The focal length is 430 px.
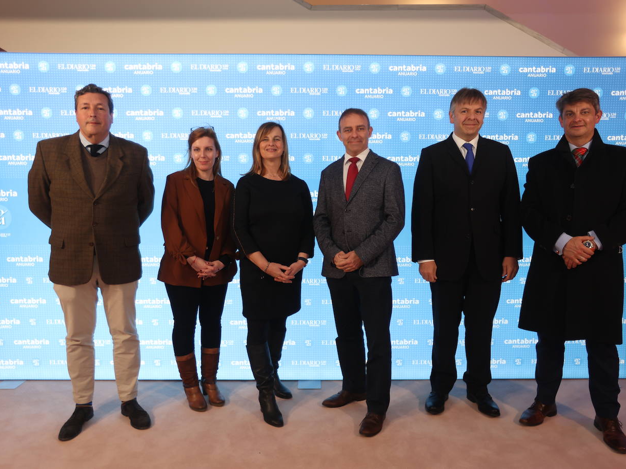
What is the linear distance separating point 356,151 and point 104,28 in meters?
2.10

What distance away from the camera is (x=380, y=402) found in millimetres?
2385

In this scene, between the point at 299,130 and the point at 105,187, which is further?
the point at 299,130

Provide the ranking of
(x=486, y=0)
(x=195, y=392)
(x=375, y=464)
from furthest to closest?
(x=486, y=0) > (x=195, y=392) > (x=375, y=464)

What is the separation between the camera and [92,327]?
2453 mm

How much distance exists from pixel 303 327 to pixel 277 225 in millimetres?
1036

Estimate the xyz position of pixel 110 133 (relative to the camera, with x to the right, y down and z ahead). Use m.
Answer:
(-1.14, -0.57, 2.41)

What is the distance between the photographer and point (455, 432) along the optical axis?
7.81 feet

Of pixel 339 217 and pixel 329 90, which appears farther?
pixel 329 90

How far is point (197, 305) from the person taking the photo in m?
2.55

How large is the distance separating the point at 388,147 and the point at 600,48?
14.7ft

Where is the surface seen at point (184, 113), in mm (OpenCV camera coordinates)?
(-864, -818, 2897)

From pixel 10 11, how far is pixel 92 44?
580 mm

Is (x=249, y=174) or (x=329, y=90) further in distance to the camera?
(x=329, y=90)

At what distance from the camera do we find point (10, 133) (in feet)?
9.46

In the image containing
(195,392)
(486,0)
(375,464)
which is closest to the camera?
(375,464)

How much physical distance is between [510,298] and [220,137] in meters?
2.34

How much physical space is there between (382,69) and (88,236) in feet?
6.83

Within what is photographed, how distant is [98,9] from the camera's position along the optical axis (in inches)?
119

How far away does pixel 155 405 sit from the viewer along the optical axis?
274 cm

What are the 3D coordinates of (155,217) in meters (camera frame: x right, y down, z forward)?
(-1.09, -0.12, 2.98)

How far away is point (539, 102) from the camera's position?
2892mm

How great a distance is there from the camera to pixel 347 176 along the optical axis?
2389 mm
